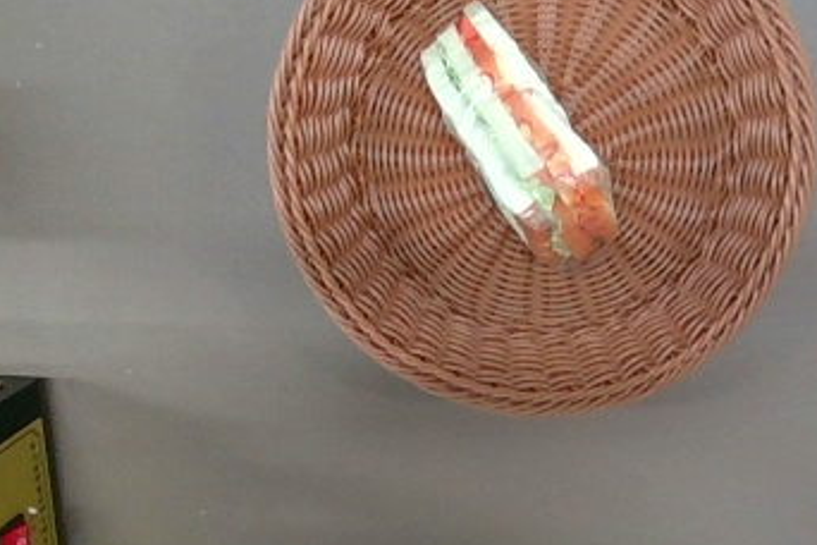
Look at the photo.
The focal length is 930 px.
[request] The sandwich or the basket located at x=727, y=271: which is more compact in the real world?
[reply] The sandwich.
[request] The sandwich is the goal: which vertical direction on screen gets the basket located at x=727, y=271 there?
[reply] Up.
[request] Which side of the image would the basket located at x=727, y=271 move toward on its way to the sandwich, the left or the right?
[reply] Left.
